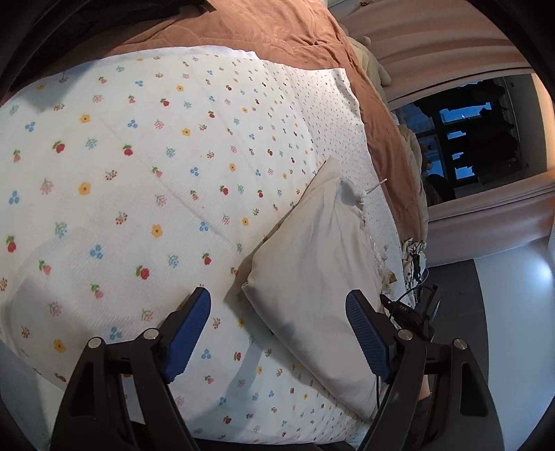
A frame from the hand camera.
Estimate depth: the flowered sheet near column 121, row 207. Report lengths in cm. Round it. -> I'd say 9 cm.
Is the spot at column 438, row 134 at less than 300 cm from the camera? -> yes
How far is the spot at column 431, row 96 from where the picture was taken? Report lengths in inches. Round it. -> The depth is 47 in.
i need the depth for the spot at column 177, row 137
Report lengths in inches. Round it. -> Its depth is about 5 in.
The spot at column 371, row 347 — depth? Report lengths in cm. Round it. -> The spot at column 371, row 347 sits about 8 cm away.
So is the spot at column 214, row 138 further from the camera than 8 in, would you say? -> no
